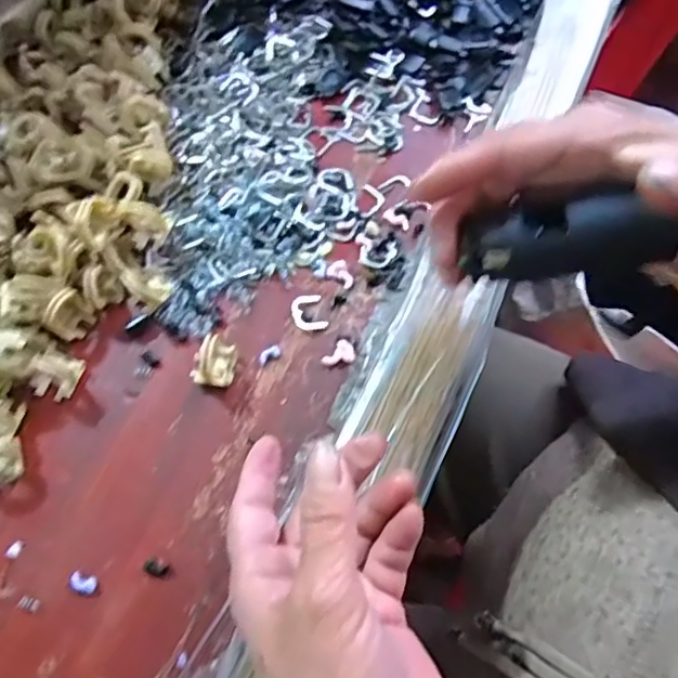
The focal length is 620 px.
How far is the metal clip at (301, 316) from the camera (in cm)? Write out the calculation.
Edge pixels: (293, 321), (328, 321)
True span ≈ 1.9 cm
Span in pixels = 328 - 293 = 35 px
Depth = focal length · true span / span in pixels = 620 · 1.9 / 35 = 33.7 cm
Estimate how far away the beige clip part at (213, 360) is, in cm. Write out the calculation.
Edge pixels: (214, 333), (214, 387)
True span ≈ 2.8 cm
Span in pixels = 387 - 333 = 54 px
Depth = focal length · true span / span in pixels = 620 · 2.8 / 54 = 32.1 cm
